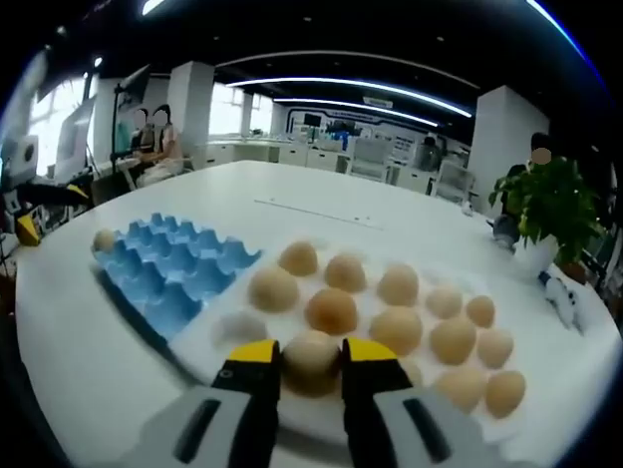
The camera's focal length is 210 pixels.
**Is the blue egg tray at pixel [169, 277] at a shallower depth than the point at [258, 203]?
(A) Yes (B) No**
A

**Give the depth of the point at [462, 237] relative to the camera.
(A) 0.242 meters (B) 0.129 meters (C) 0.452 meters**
C

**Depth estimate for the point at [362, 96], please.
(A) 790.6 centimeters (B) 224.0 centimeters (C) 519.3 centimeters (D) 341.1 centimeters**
C

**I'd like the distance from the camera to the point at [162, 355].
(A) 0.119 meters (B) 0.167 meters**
A

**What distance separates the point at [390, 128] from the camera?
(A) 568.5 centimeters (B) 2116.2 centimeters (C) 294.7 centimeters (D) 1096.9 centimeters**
A

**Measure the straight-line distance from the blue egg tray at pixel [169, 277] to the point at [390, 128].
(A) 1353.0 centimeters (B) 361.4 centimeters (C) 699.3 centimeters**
C

